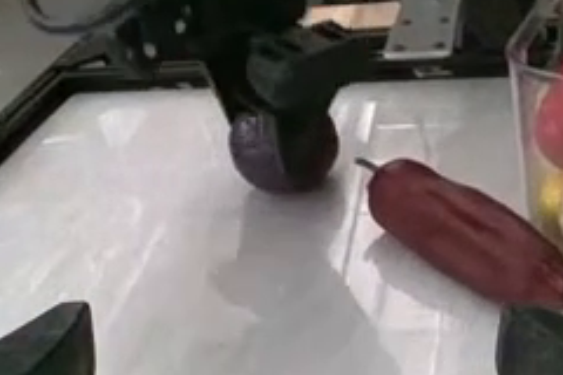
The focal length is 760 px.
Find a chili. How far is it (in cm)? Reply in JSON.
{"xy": [475, 233], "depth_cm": 35.8}
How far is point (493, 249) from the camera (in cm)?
35.0
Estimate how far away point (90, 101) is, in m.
0.648
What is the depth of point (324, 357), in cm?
35.1
